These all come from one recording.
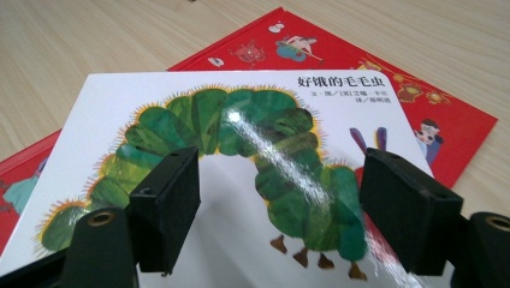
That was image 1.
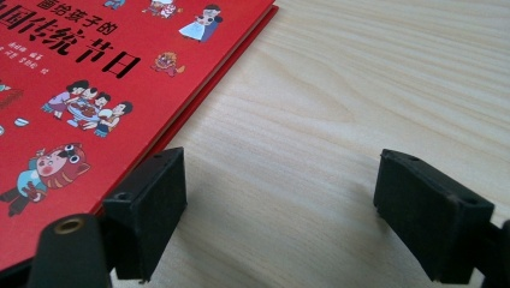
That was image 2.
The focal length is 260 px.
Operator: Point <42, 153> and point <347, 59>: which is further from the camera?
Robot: point <347, 59>
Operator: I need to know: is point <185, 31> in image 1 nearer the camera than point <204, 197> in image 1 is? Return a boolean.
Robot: False
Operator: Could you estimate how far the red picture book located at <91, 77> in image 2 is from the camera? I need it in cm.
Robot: 12.0
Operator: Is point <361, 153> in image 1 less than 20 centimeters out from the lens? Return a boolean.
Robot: True
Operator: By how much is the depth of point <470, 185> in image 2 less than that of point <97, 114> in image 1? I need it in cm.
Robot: 3.1
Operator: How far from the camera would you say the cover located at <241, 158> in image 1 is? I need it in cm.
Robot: 12.3
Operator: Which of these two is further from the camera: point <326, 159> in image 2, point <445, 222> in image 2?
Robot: point <326, 159> in image 2
